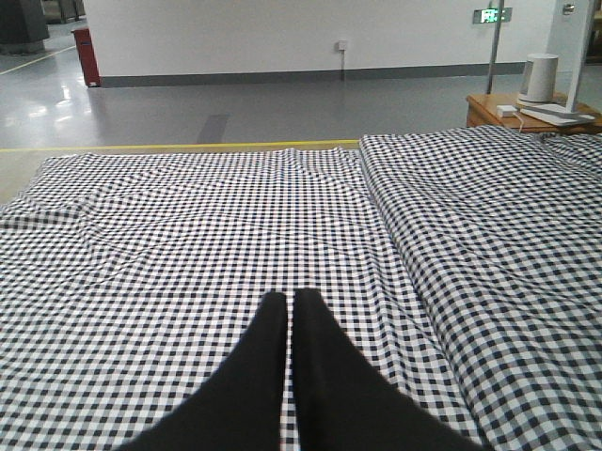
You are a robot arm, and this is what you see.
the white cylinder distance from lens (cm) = 187
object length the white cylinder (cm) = 19
